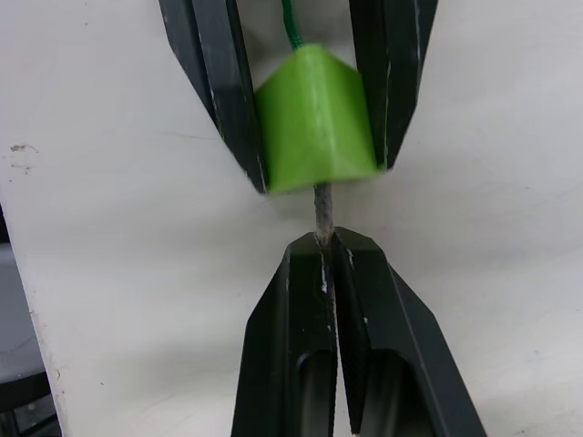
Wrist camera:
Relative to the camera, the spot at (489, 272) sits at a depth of 4.0 inches.
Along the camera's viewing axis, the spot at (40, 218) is 4.2 inches out.
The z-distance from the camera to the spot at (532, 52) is 4.0 inches.
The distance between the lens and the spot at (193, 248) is 4.1 inches.
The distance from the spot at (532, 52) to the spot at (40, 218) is 6.1 inches.
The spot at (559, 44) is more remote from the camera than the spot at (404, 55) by 1.1 inches.
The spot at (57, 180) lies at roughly 4.2 inches from the camera.
